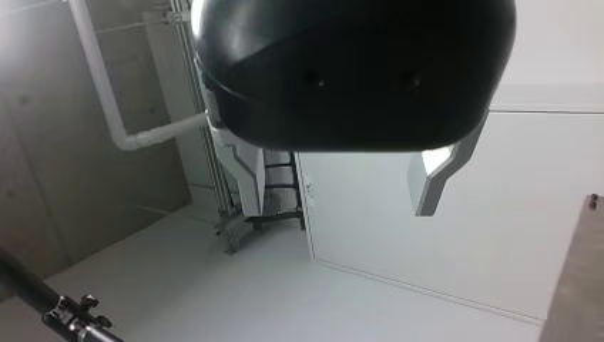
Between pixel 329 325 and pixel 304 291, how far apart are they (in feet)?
0.756

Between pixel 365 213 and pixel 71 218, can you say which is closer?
pixel 365 213

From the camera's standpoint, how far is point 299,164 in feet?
5.705

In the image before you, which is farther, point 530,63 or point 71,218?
point 71,218

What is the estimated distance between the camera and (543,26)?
1.103 m

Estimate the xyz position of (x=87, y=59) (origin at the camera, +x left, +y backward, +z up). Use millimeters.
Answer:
(742, -1471, 424)

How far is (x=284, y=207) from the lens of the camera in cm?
218.2

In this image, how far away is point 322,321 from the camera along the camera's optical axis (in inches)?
59.81

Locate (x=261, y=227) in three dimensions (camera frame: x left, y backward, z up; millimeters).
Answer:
(236, -2240, -222)

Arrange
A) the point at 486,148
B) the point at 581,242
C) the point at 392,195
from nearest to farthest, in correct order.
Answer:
the point at 581,242 → the point at 486,148 → the point at 392,195

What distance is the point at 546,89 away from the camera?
44.85 inches

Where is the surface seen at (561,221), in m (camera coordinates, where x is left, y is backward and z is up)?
(-0.709, -1.209, -0.103)

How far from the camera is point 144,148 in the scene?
2.397 meters

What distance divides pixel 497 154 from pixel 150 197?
189.0 centimetres

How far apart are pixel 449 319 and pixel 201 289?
98.1cm

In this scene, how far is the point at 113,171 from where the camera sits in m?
2.268

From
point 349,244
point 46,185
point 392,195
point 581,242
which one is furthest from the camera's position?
point 46,185

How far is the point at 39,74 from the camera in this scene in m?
1.928

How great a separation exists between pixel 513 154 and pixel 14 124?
77.31 inches

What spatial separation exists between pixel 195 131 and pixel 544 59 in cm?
177.0

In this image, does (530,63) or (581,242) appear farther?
(530,63)

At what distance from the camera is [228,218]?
2.015 m

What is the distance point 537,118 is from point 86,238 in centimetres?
206.7
